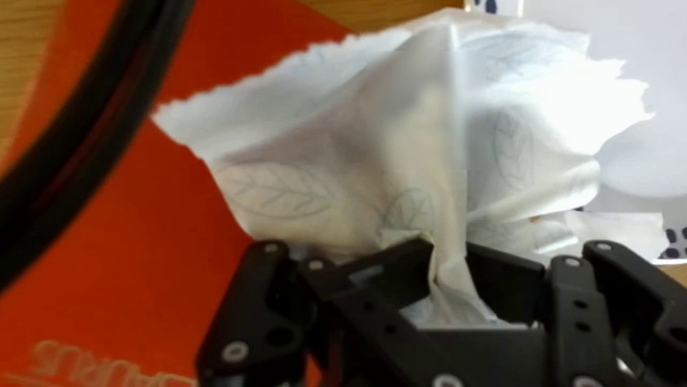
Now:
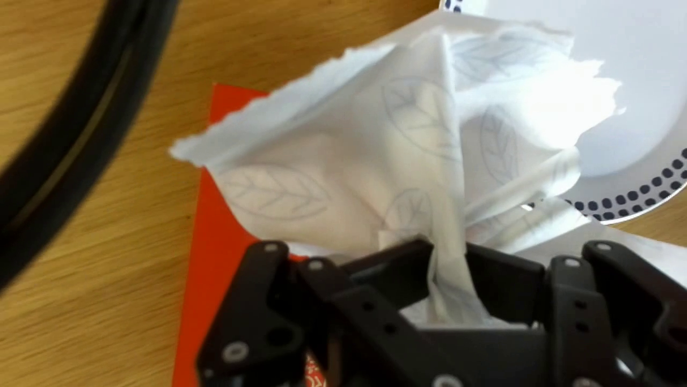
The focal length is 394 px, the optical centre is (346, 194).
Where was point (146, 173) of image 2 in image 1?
[31, 77]
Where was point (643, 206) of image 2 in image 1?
out of view
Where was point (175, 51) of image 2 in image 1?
out of view
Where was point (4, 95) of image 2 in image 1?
out of view
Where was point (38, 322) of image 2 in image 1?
out of view
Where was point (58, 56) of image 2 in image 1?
out of view
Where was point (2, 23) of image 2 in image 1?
out of view
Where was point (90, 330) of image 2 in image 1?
out of view
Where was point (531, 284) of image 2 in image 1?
on the gripper
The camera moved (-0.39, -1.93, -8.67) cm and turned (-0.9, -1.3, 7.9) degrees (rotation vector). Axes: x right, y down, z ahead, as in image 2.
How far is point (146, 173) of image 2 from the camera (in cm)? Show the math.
Match in image 1: (31, 77)
Lens distortion: small
Without the rotation = (31, 77) rotated by (0.9, 1.3, -7.9) degrees = (31, 116)
Disparity in x = 31 - 146 = -115 px
Pixels from centre = 31 - 346 = -315 px
Depth = (focal length * move right - pixels from centre * move ahead) / disparity = (394 * (-0.39) - (-315) * (-8.67)) / (-115) = (-153.66 - 2731.05) / (-115) = -2884.71 / (-115) = 25.1 cm
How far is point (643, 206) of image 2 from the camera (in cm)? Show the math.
Match in image 1: out of view, so can't triangulate
Depth ≈ 31.4 cm
